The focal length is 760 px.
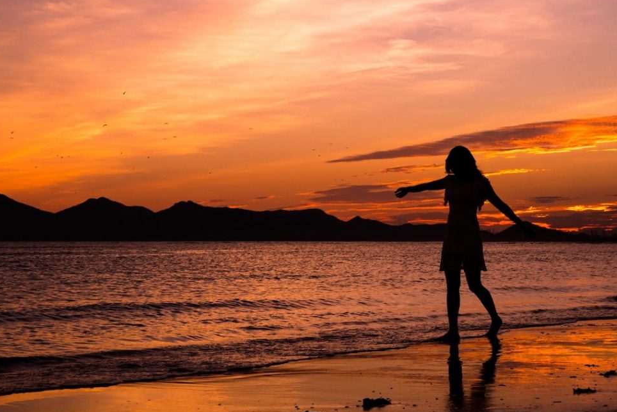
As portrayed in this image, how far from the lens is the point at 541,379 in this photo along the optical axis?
7.10 metres

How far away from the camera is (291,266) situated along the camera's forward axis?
63995mm

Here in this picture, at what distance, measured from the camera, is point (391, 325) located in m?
15.3

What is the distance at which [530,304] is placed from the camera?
21.5m

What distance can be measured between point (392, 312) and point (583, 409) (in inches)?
559

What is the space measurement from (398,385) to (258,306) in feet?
51.6

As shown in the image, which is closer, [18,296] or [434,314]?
[434,314]

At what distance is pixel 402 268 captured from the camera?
192ft

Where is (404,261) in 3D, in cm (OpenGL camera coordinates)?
(1006, -579, -7956)

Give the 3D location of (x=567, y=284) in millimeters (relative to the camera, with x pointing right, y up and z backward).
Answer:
(11191, -3404, -32705)

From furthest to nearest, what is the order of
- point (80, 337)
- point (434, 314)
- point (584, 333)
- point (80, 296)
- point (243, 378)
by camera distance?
point (80, 296) → point (434, 314) → point (80, 337) → point (584, 333) → point (243, 378)

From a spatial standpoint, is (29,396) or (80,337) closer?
(29,396)

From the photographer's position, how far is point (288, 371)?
8.80 meters

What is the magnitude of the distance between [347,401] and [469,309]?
39.1 feet

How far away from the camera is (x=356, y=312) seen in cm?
2002

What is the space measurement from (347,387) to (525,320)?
28.9ft

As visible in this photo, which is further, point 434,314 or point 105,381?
point 434,314

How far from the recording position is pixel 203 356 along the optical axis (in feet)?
35.7

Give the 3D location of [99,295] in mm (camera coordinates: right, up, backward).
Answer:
(-8320, -3569, -30177)

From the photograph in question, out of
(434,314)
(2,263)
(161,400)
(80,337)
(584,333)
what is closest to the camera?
(161,400)

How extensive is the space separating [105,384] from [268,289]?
2568cm

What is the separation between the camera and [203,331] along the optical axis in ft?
51.3

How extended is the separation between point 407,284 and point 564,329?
853 inches
